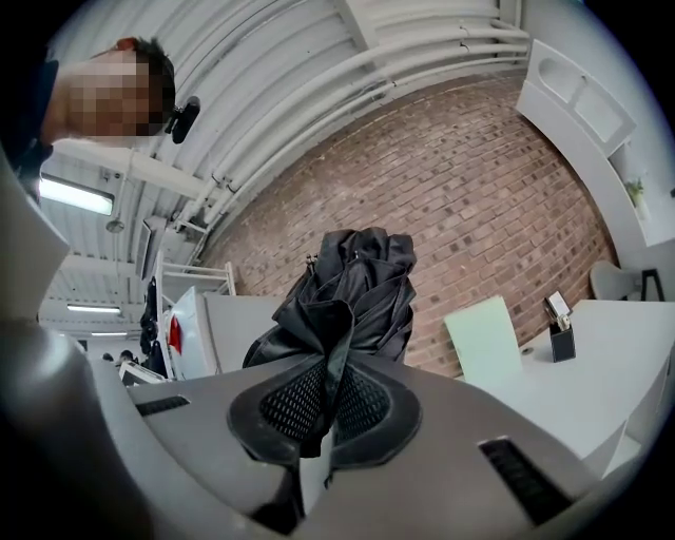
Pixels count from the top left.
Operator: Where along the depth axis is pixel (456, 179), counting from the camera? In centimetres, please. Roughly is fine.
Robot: Around 70 cm.
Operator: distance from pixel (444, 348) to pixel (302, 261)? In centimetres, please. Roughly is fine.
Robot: I get 97 cm.
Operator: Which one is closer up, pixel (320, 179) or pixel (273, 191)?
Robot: It's pixel (320, 179).
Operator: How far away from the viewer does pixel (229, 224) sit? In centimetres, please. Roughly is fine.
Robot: It's 162 cm away.
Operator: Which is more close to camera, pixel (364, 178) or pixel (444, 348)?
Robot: Pretty sure it's pixel (444, 348).
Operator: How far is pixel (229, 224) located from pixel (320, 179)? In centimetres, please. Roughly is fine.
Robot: Straight line: 123 cm.
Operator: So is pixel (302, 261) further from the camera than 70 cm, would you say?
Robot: Yes
